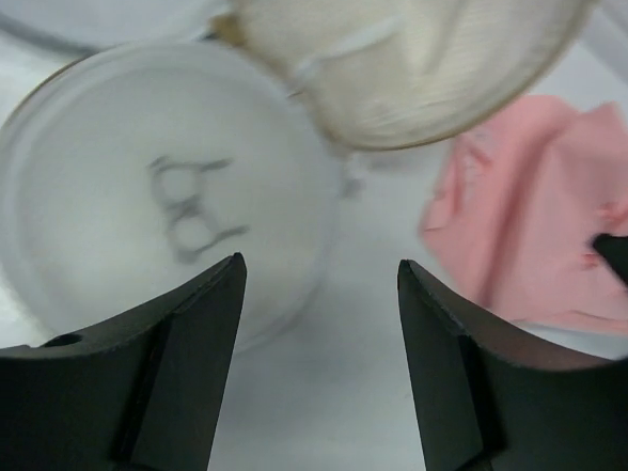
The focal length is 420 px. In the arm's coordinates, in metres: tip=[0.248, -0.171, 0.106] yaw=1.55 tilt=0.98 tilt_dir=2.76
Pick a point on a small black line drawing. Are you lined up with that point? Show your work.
Small black line drawing: pixel (187, 208)
Going straight down, the gripper lands at: (248, 250)
Gap right in the picture ~ -0.032 m
Gap up in the picture ~ 0.022 m
Picture right, in the arm's axes = (cos(yaw), sin(yaw)) = (cos(1.55), sin(1.55)) = (0.021, 1.000)
Picture up, in the arm's axes = (-sin(yaw), cos(yaw)) = (-1.000, 0.021)
Move = gap right * picture right + gap up * picture up = -0.032 * (0.021, 1.000) + 0.022 * (-1.000, 0.021) = (-0.023, -0.032) m
New position = tip + move = (0.248, -0.171) + (-0.023, -0.032) = (0.225, -0.203) m
Length of the move = sqrt((-0.023)**2 + (-0.032)**2) = 0.039 m
Lined up (within 0.02 m)? 0.039 >= 0.02, so no
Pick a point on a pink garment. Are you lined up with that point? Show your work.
Pink garment: pixel (548, 176)
Going straight down, the gripper lands at: (248, 250)
Gap right in the picture ~ 0.194 m
Gap up in the picture ~ 0.049 m
Picture right, in the arm's axes = (cos(yaw), sin(yaw)) = (cos(1.55), sin(1.55)) = (0.021, 1.000)
Picture up, in the arm's axes = (-sin(yaw), cos(yaw)) = (-1.000, 0.021)
Move = gap right * picture right + gap up * picture up = 0.194 * (0.021, 1.000) + 0.049 * (-1.000, 0.021) = (-0.045, 0.195) m
New position = tip + move = (0.248, -0.171) + (-0.045, 0.195) = (0.203, 0.024) m
Length of the move = sqrt((-0.045)**2 + 0.195**2) = 0.200 m
Lined up (within 0.02 m)? 0.200 >= 0.02, so no
